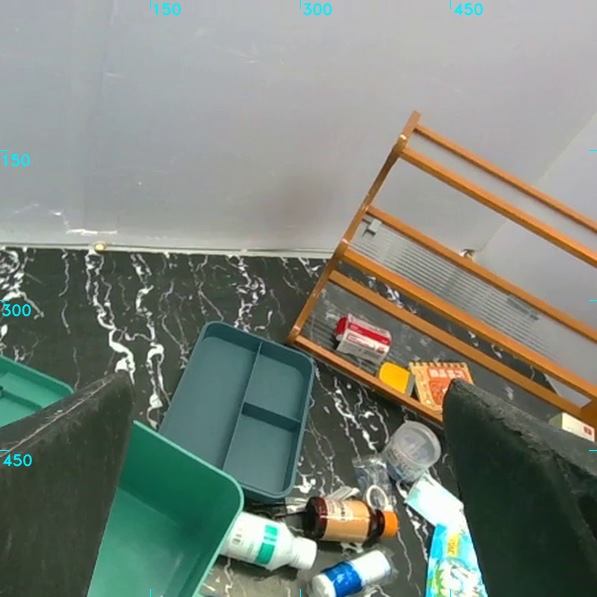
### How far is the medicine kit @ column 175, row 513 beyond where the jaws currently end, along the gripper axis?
0.104m.

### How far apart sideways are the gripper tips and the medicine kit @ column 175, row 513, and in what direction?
Left: 0.113m.

